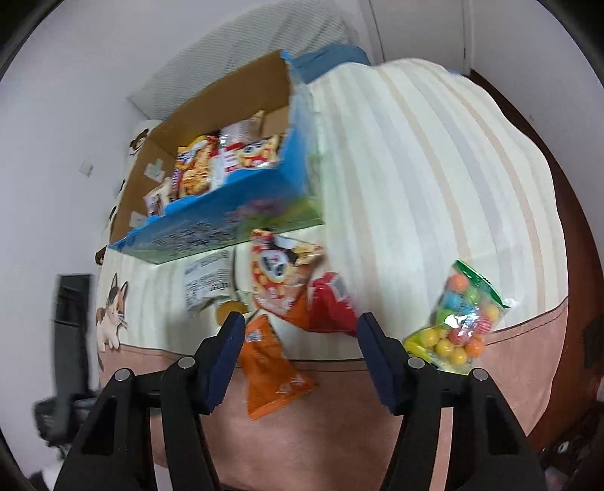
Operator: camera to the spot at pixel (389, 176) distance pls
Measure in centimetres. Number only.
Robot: 24.8
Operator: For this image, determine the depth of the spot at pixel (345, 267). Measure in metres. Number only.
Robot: 0.246
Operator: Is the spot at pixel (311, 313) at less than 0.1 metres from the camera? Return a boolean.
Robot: false
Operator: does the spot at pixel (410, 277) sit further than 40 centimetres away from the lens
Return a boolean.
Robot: false
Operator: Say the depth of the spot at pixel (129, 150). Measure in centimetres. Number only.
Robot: 124.8
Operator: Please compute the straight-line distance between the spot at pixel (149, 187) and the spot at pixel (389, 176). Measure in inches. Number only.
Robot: 17.7
